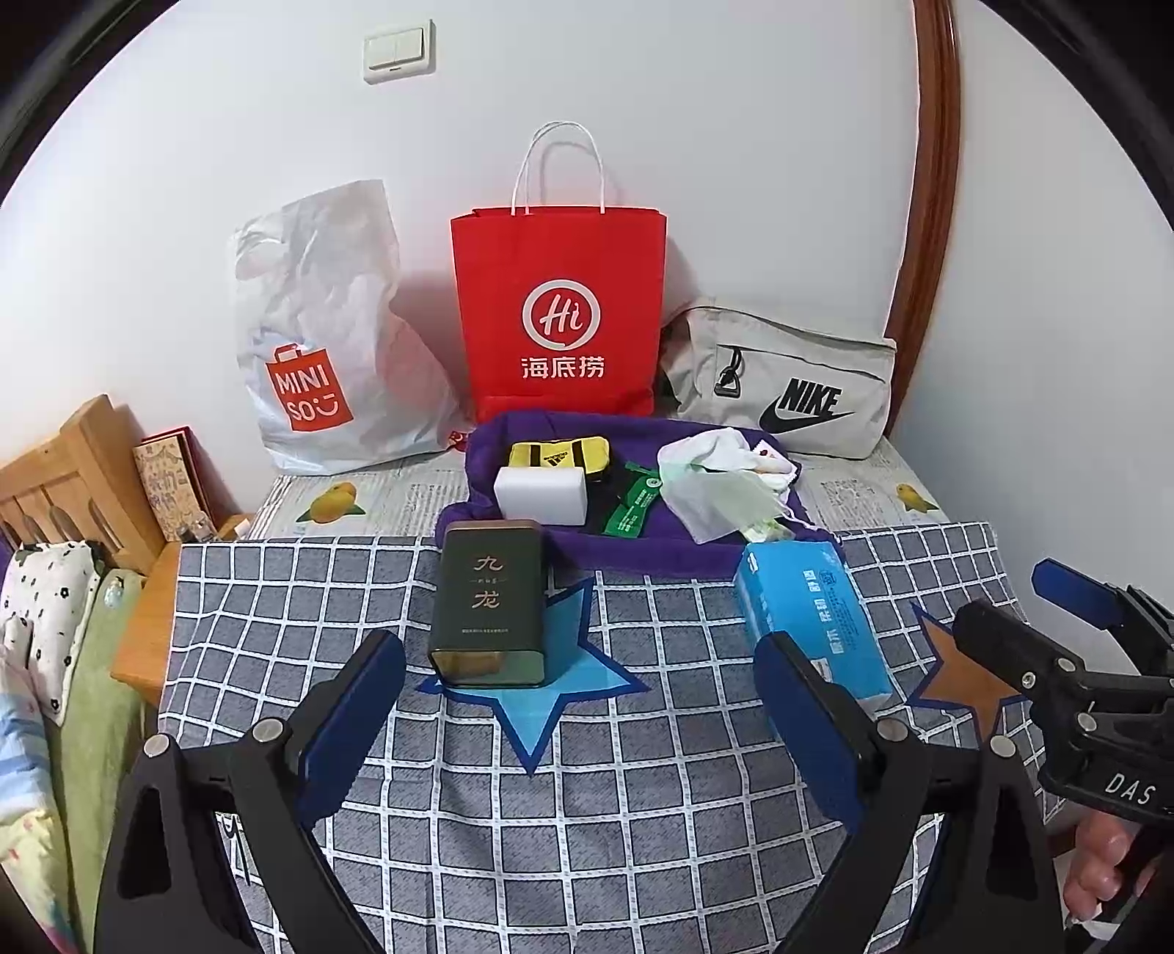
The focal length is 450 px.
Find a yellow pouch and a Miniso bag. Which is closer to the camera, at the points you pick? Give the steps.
Yellow pouch: at (561, 456), depth ≈ 48.9 cm
Miniso bag: at (323, 344), depth ≈ 36.5 cm
Comparison: 36.5 < 48.9
Answer: Miniso bag
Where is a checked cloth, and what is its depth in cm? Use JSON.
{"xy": [588, 808], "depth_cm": 25.0}
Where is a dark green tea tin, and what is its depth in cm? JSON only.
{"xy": [489, 602], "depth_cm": 30.4}
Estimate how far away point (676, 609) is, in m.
0.377
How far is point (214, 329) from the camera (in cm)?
48.2
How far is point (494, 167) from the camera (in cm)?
43.5
